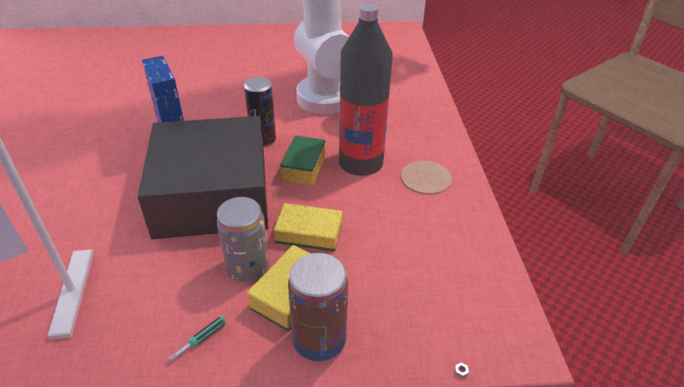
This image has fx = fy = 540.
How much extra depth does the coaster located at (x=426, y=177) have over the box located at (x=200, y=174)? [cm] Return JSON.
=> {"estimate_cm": 15}
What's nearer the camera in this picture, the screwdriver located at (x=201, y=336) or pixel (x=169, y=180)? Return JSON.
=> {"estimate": "screwdriver located at (x=201, y=336)"}
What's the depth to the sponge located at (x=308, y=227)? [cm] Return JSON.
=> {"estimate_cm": 87}
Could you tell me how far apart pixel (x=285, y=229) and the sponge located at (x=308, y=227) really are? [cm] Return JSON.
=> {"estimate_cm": 4}
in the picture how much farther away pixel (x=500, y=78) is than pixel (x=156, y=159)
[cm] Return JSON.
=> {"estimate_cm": 181}
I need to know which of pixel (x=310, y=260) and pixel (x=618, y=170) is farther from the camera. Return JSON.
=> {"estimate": "pixel (x=618, y=170)"}
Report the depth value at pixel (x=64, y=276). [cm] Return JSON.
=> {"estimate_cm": 77}
